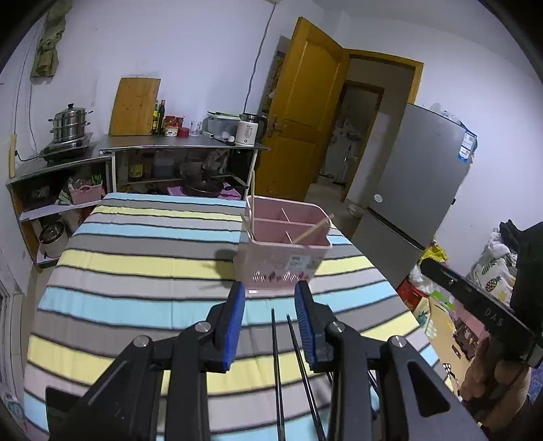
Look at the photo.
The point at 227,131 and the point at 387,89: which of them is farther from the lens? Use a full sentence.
Checking the point at 227,131 against the point at 387,89, the farther from the camera turns out to be the point at 387,89.
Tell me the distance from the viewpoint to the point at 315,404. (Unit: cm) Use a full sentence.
The scene depth at the point at 315,404 is 20.7 cm.
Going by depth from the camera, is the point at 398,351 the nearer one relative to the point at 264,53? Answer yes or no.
Yes
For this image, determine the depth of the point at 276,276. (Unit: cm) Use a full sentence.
The distance between the lens and the point at 276,276 is 36.0 cm.
